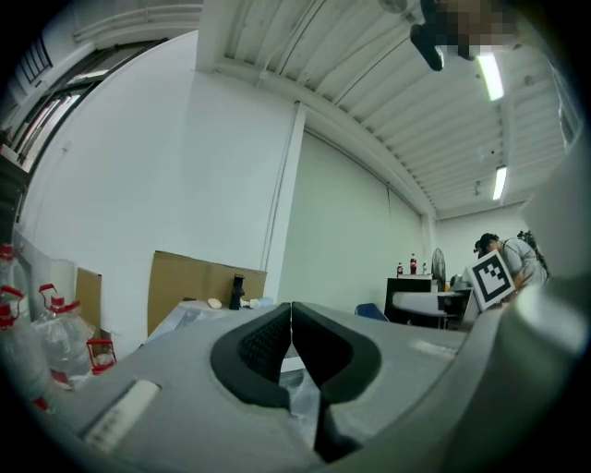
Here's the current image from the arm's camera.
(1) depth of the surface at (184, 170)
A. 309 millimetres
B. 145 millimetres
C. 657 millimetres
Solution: C
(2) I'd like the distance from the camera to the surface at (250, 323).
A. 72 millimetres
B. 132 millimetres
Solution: A
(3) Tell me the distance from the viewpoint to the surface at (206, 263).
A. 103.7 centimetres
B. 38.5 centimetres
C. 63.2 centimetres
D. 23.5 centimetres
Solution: C
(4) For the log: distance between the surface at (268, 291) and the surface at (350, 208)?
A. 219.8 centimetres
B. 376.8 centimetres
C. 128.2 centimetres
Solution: C
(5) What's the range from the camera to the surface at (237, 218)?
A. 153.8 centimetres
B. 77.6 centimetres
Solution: B
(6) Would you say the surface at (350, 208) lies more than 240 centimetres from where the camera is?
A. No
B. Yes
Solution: A
